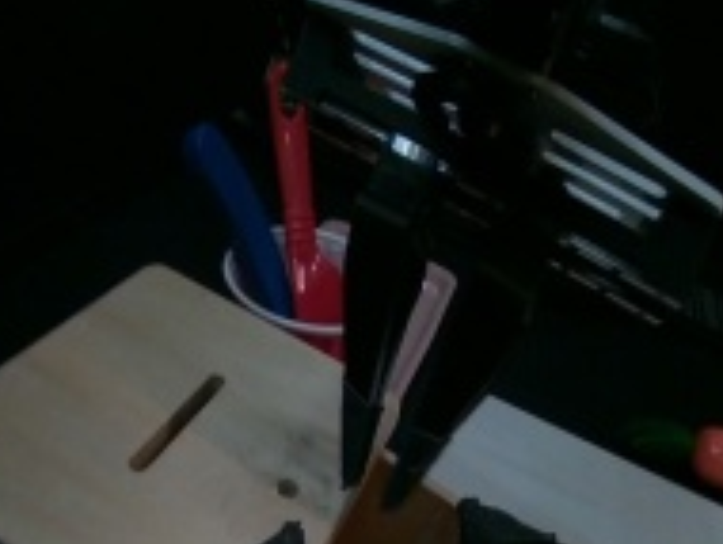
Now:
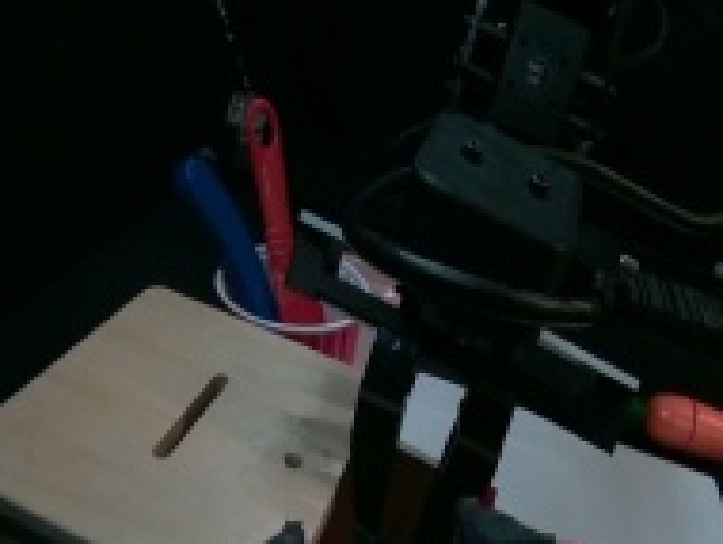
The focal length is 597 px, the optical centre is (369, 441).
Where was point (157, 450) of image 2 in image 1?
[134, 462]
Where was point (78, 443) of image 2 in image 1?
[44, 444]
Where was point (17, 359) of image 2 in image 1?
[19, 323]
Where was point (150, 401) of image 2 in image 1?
[133, 400]
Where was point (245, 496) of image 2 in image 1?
[228, 528]
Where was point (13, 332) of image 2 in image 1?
[18, 293]
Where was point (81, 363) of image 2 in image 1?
[61, 348]
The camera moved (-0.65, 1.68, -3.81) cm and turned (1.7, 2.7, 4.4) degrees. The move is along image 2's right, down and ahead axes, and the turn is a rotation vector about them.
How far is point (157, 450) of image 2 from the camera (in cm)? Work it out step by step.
In image 1: (134, 462)
Lens distortion: small
Without the rotation = (134, 462) rotated by (-1.7, -2.7, -4.4) degrees = (103, 500)
Parallax in x = 103 - 157 = -54 px
Pixels from centre = 103 - 369 = -266 px
Depth = (focal length × move right - pixels from centre × move ahead) / parallax = (597 × (-0.65) - (-266) × (-3.81)) / (-54) = (-388.05 - 1013.46) / (-54) = -1401.51 / (-54) = 26.0 cm
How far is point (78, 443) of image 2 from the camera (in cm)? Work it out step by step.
In image 1: (44, 444)
Lens distortion: small
Without the rotation = (44, 444) rotated by (-1.7, -2.7, -4.4) degrees = (8, 489)
Parallax in x = 8 - 78 = -70 px
Pixels from centre = 8 - 369 = -361 px
Depth = (focal length × move right - pixels from centre × move ahead) / parallax = (597 × (-0.65) - (-361) × (-3.81)) / (-70) = (-388.05 - 1375.41) / (-70) = -1763.46 / (-70) = 25.2 cm
